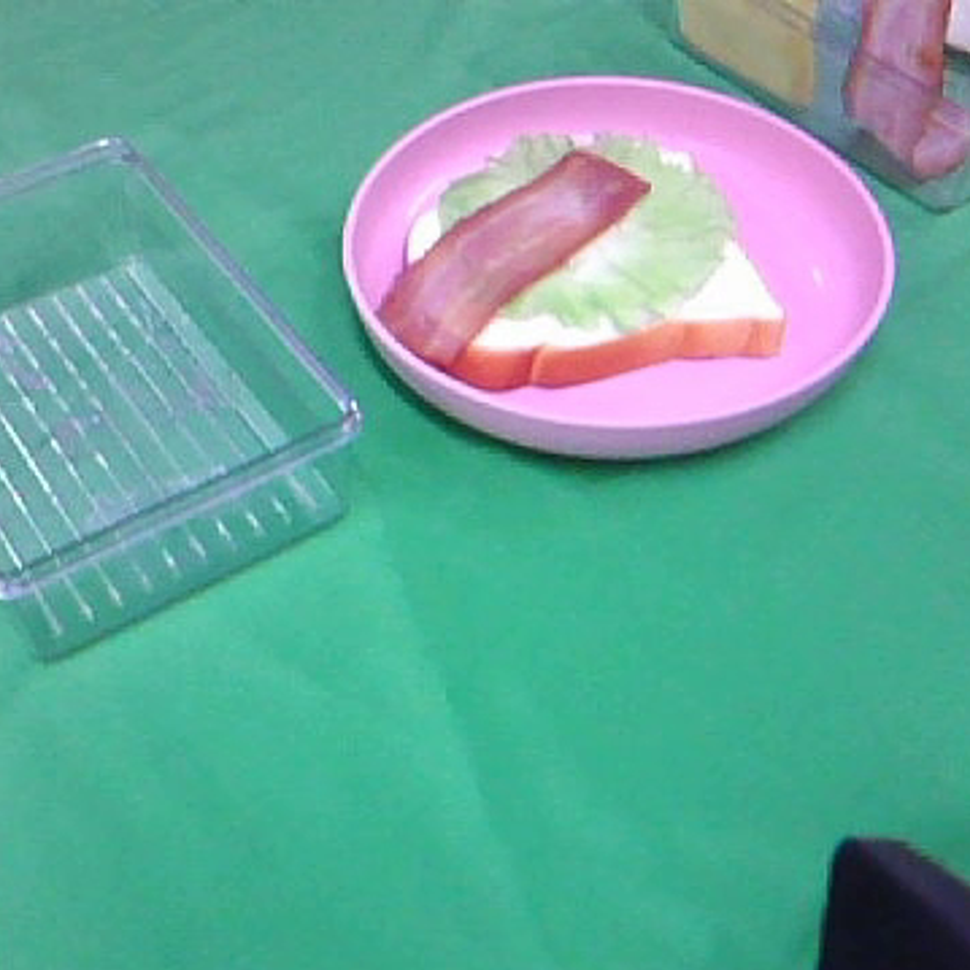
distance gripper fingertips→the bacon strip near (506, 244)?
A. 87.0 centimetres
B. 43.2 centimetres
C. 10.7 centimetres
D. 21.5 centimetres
B
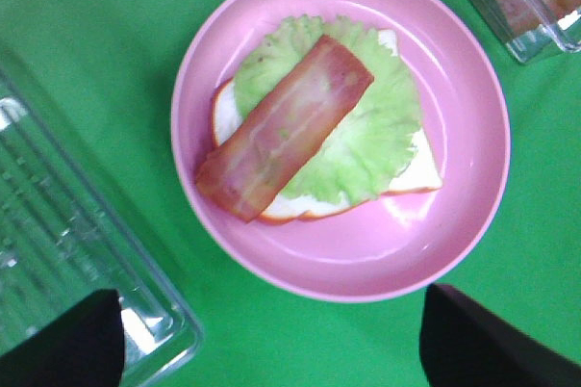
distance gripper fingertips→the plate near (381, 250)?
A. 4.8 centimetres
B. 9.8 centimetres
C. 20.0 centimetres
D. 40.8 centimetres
C
